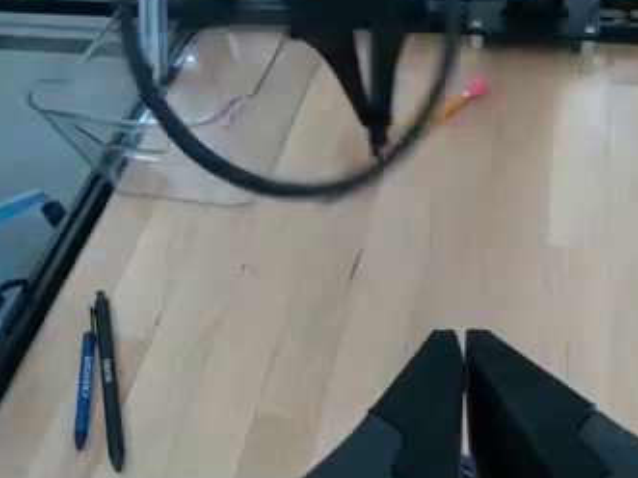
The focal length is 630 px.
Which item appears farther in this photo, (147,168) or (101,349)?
(147,168)

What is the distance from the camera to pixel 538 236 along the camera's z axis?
0.471 meters

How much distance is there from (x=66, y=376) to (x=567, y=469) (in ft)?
1.566

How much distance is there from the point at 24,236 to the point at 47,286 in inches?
48.09

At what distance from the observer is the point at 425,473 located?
0.195ft

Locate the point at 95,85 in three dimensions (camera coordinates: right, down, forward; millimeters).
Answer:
(-207, -144, 631)

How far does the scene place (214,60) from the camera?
666 mm

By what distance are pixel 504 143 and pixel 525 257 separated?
4.67 inches

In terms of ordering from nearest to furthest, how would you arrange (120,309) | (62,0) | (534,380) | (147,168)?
(534,380) → (120,309) → (147,168) → (62,0)

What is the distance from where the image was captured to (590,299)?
0.432 metres

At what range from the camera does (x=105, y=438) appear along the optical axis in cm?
45.0

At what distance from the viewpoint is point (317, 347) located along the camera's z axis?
0.455m

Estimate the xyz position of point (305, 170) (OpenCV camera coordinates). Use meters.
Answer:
(-0.009, -0.059, 0.556)

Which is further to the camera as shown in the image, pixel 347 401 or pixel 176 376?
pixel 176 376

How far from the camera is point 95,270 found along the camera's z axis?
0.536 metres

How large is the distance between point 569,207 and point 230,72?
0.362m

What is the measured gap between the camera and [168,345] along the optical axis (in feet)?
1.580

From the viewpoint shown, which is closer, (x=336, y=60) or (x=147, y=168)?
(x=336, y=60)

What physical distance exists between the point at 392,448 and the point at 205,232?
48.3 cm

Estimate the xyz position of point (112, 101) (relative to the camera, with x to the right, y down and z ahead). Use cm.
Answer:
(-19.4, -13.2, 64.0)

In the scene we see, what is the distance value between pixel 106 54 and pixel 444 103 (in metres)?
0.326

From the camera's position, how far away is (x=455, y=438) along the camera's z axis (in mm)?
66

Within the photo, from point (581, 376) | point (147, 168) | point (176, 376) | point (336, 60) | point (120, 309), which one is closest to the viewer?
point (336, 60)
